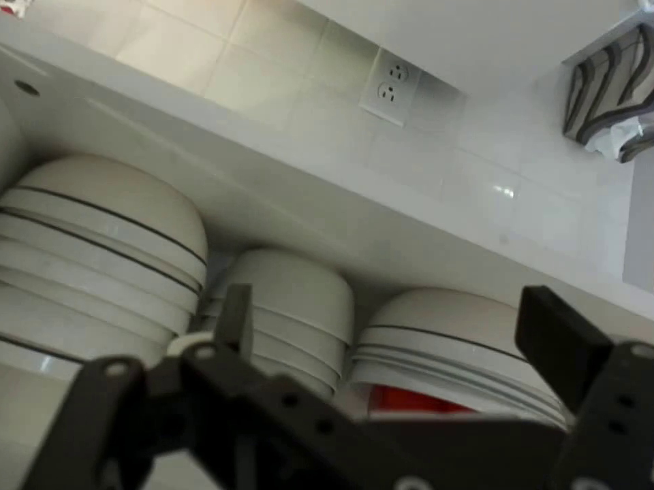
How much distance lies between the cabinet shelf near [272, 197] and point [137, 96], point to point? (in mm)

115 mm

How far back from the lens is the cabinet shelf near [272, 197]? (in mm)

355 mm

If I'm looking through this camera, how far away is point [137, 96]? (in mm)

275 mm

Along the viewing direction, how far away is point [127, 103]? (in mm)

283 mm

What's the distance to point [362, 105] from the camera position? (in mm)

677 mm

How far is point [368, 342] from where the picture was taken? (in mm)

426 mm

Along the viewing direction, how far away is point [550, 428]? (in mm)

94 mm

